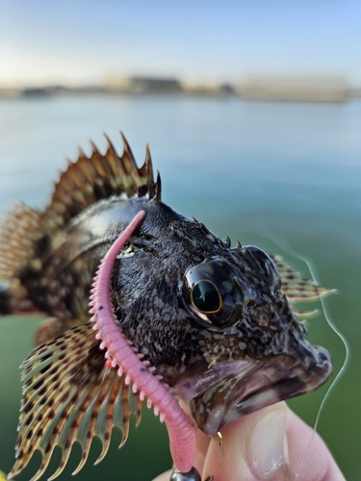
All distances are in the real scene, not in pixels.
Kindly provide the distance between the point at x=282, y=326 and the point at x=76, y=344. No need to be exact. Write numbers in words.
Five centimetres
Depth-wise, how much farther is the point at x=143, y=234 than the pink worm lure at x=135, y=361? No need to be exact. Write numbers in words.
Two centimetres
depth of the point at x=282, y=326
No need to be exact. Write numbers in words.
Ten centimetres
How far away does the point at x=269, y=271 sit from the point where this was shot? No need to be exact. Write numbers in words.
Eleven centimetres
